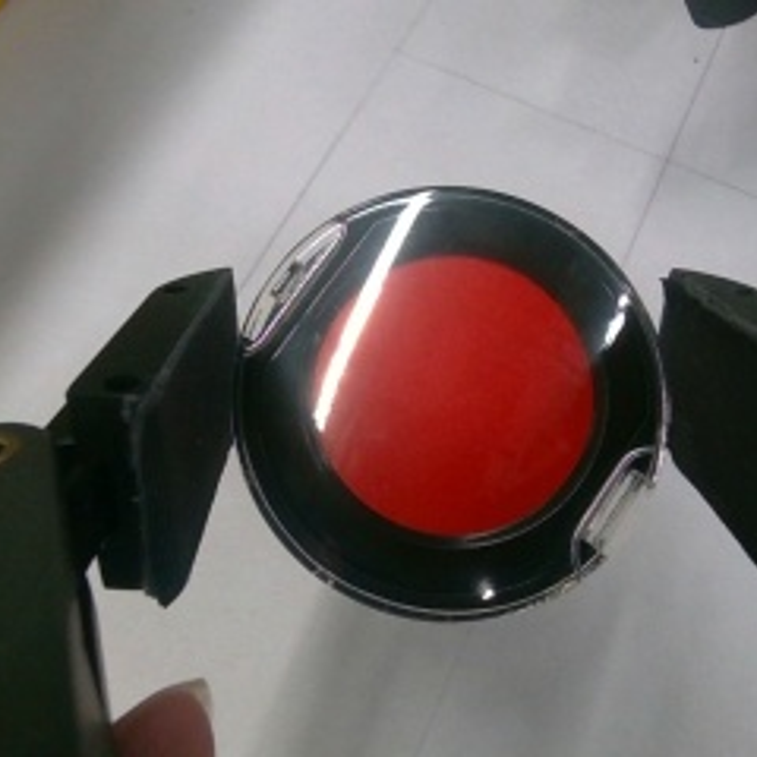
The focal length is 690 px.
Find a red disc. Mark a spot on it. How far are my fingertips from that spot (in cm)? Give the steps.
Where the fingertips would meet: at (434, 349), depth ~ 10.8 cm
Red disc: at (452, 399), depth ~ 9.1 cm
Ahead = object depth - fingertip depth = 9.1 - 10.8 = -1.7 cm
Right of the fingertips ~ 0.2 cm
Down from the fingertips ~ 0.7 cm
Straight-line distance = sqrt(ahead**2 + right**2 + down**2) = sqrt((-1.7)**2 + 0.2**2 + 0.7**2) = 1.8 cm
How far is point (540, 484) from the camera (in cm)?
9.0
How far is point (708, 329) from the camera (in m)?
0.10
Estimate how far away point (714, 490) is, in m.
0.10
